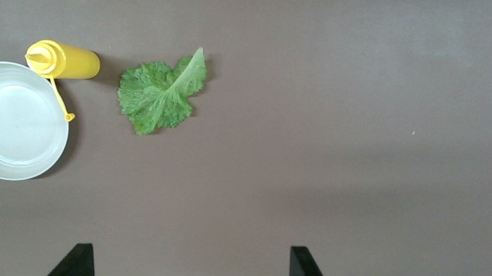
From the yellow squeeze bottle, is the gripper toward the right or left edge of the image?

right

State which way the leaf must move sideways for it to be horizontally centred in the photo.

right

